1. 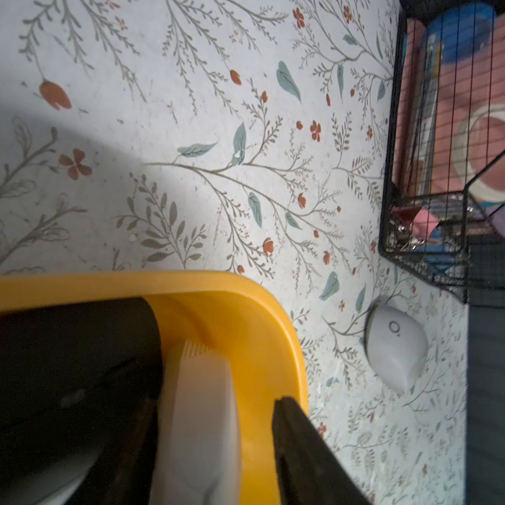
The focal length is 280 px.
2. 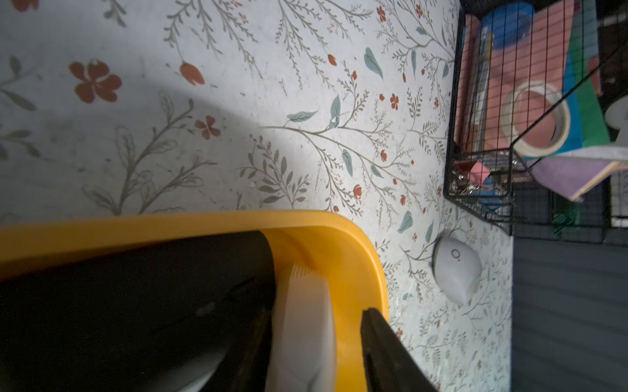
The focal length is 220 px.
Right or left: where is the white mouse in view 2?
Right

